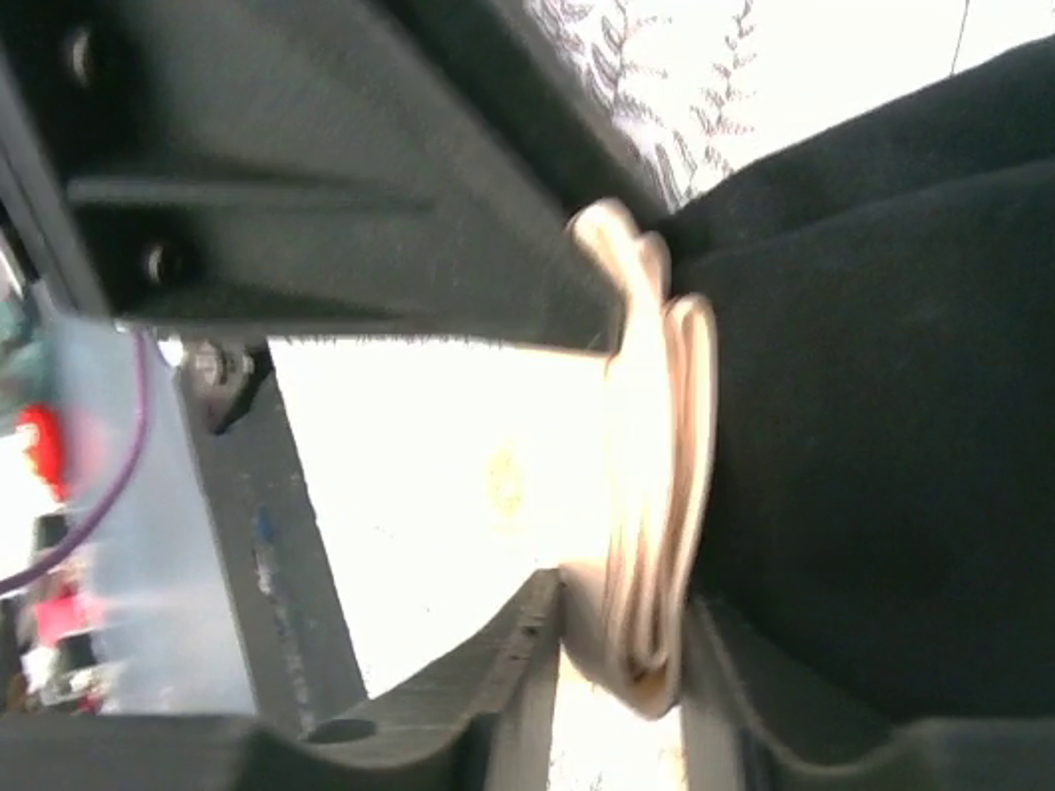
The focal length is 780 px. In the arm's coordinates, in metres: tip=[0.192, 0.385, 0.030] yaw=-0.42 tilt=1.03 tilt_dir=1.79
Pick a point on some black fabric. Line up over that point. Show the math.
Black fabric: at (986, 501)
Where the gripper would land: (619, 586)
Gap right in the picture: about 0.066 m
Gap up in the picture: about 0.022 m
Picture right, in the arm's axes = (cos(yaw), sin(yaw)) = (cos(-0.42), sin(-0.42)) = (0.913, -0.408)
Picture up, in the arm's axes = (-sin(yaw), cos(yaw)) = (0.408, 0.913)
Move = gap right * picture right + gap up * picture up = 0.066 * (0.913, -0.408) + 0.022 * (0.408, 0.913) = (0.069, -0.007) m
New position = tip + move = (0.192, 0.385) + (0.069, -0.007) = (0.261, 0.378) m
Length of the move = sqrt(0.069^2 + (-0.007)^2) = 0.069 m
Already lined up (within 0.02 m)? 0.069 >= 0.02, so no
